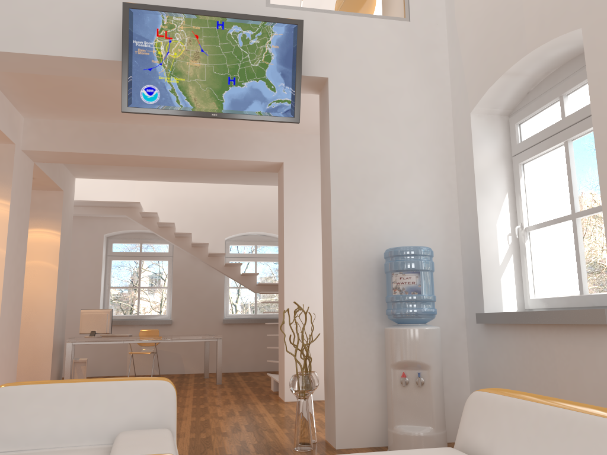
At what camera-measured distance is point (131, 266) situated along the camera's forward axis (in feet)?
39.6

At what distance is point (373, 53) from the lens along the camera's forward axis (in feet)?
15.1

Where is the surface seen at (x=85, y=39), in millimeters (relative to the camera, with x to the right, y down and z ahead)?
(-1710, -1473, 4126)

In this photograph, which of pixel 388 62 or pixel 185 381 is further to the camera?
pixel 185 381

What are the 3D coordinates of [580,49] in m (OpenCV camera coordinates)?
(1.83, -1.18, 3.49)

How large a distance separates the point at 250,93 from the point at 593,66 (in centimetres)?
240

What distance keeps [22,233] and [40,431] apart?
4483mm

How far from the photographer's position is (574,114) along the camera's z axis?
358cm

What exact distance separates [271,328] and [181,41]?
23.5 feet

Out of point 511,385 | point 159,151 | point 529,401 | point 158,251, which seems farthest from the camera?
point 158,251

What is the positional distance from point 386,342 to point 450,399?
0.81 meters

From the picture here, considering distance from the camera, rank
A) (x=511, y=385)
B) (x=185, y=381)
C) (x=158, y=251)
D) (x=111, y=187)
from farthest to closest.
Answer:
1. (x=158, y=251)
2. (x=111, y=187)
3. (x=185, y=381)
4. (x=511, y=385)

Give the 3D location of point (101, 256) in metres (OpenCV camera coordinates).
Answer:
(-3.84, 0.56, 9.96)

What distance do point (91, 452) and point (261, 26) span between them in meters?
3.22

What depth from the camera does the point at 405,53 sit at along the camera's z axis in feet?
15.3

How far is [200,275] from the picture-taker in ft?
33.6

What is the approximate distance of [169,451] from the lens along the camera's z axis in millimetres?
2167

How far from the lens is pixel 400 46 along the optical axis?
4.66 metres

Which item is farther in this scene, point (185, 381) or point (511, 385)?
point (185, 381)

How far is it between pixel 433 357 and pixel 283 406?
9.04 ft

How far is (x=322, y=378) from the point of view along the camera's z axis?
6.45m

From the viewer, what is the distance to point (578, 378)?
3.02 meters

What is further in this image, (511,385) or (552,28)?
(511,385)
